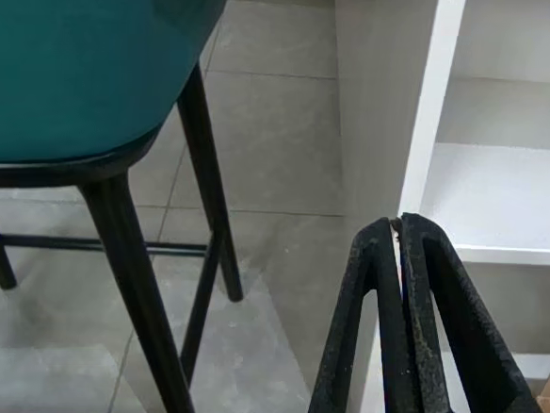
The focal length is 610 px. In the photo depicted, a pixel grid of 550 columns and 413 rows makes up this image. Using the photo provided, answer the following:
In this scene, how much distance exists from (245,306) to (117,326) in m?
0.214

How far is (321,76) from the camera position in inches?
67.17

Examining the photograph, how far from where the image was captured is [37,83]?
44.1cm

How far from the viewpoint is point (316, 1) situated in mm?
2102

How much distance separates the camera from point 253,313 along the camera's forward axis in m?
1.065

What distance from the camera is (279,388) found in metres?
0.944

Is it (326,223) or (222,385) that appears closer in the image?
(222,385)

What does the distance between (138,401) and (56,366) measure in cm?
15.1

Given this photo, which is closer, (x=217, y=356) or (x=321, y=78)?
(x=217, y=356)

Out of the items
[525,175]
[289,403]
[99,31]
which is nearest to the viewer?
[99,31]

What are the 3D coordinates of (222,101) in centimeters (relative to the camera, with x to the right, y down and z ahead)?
(-12.8, -26.3, 160.6)

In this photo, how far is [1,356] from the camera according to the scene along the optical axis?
1002 millimetres

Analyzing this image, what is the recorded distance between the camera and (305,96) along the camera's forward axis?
5.335 ft

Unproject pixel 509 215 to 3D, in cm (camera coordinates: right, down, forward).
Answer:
(22.2, 0.8, 56.0)

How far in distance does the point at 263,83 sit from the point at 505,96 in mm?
1006

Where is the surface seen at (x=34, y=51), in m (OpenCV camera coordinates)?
(-0.153, -0.099, 0.425)

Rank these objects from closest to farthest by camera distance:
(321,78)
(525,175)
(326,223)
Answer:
1. (525,175)
2. (326,223)
3. (321,78)

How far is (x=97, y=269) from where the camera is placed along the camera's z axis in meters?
1.151

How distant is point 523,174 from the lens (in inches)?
24.12

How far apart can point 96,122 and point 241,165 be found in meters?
0.929

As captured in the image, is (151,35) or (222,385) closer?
(151,35)

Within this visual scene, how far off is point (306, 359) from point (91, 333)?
14.04 inches

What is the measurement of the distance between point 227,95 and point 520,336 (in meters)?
1.024
